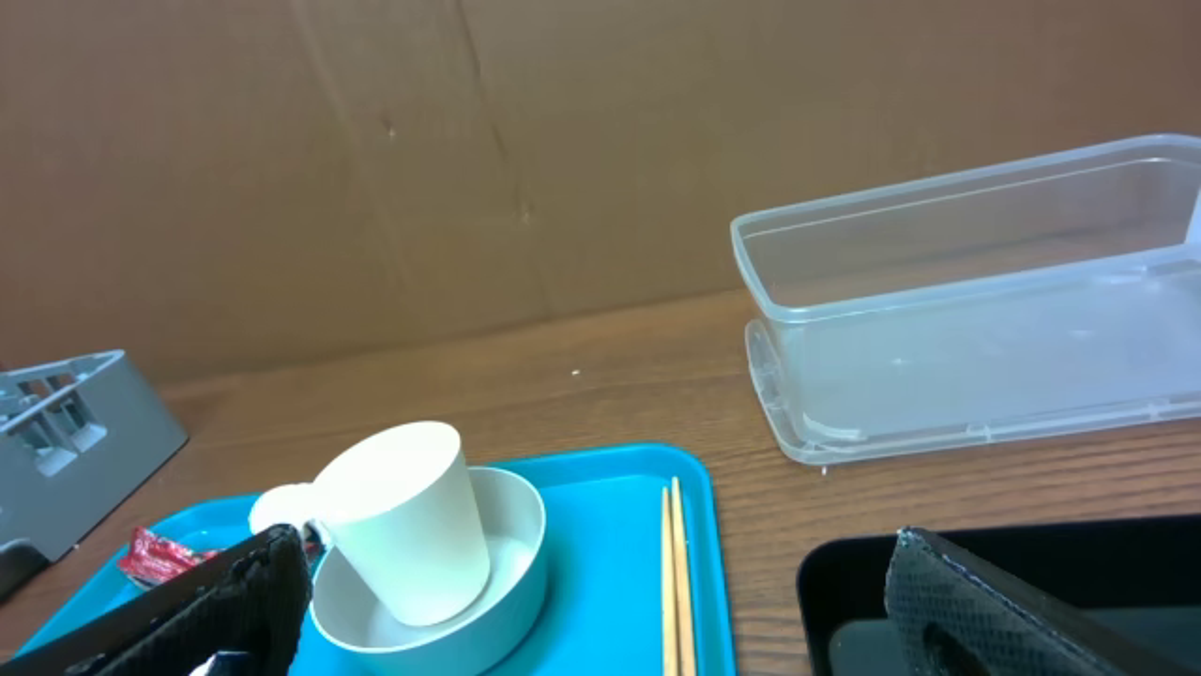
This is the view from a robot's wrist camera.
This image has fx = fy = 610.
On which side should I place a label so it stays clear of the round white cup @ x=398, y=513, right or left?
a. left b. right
b
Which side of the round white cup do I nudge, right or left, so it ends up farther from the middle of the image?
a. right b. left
a
